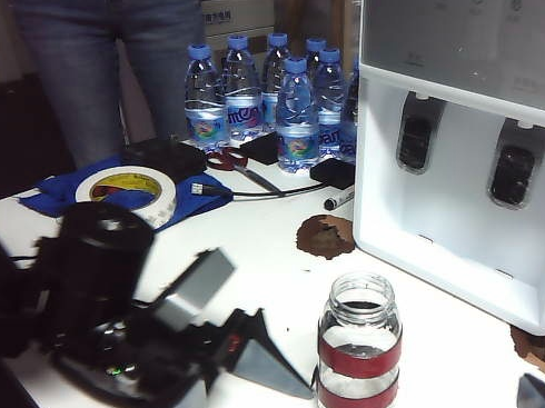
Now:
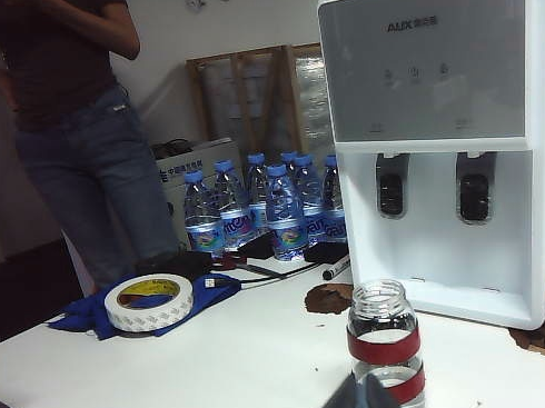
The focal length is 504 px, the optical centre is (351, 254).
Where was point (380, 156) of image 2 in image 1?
[412, 95]
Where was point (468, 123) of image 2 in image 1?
[529, 87]
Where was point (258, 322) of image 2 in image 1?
[240, 250]
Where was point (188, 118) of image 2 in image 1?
out of view
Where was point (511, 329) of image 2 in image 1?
[513, 327]
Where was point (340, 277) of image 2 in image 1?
[343, 209]
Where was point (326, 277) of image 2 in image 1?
[327, 207]
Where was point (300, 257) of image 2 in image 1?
[306, 171]
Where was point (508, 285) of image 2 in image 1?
[525, 274]
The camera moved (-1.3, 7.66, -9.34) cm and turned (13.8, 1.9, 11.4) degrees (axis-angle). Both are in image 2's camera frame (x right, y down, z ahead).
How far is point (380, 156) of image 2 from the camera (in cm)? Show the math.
In image 1: (412, 95)
Lens distortion: small
Corrected for the turn = (412, 95) rotated by (-13.8, -1.9, -11.4) degrees = (373, 214)
Parallax in y = 214 − 156 = 58 px
Pixels from centre = 214 − 254 = -40 px
Depth = (focal length × move down − pixels from centre × move ahead) ÷ parallax = (504 × 7.66 − (-40) × (-9.34)) ÷ 58 = (3860.64 − 373.6) ÷ 58 = 3487.04 ÷ 58 = 60.1 cm
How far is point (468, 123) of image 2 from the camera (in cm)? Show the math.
In image 1: (529, 87)
Lens distortion: small
Corrected for the turn = (529, 87) rotated by (-13.8, -1.9, -11.4) degrees = (479, 187)
Parallax in y = 187 − 123 = 64 px
Pixels from centre = 187 − 254 = -67 px
Depth = (focal length × move down − pixels from centre × move ahead) ÷ parallax = (504 × 7.66 − (-67) × (-9.34)) ÷ 64 = (3860.64 − 625.78) ÷ 64 = 3234.86 ÷ 64 = 50.5 cm
